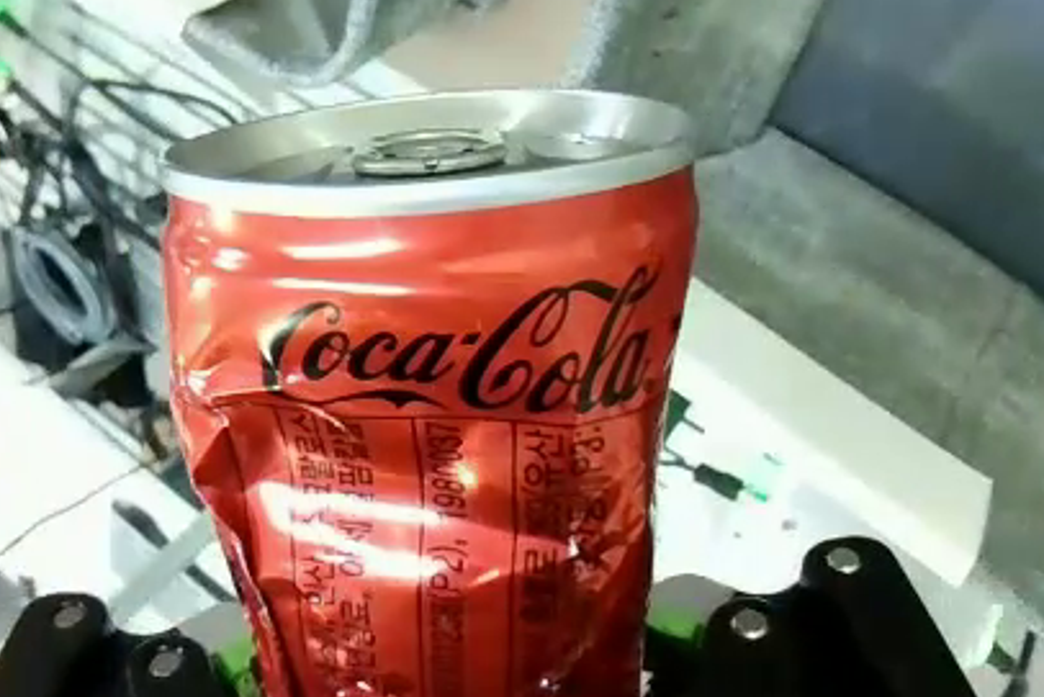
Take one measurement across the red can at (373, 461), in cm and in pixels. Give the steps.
Physical size ~ 5.1 cm
Edges: (191, 461), (654, 461)
Size in the image = 654 - 191 = 463 px
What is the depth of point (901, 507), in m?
0.212
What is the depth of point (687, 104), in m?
0.278
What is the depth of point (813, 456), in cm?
22.1
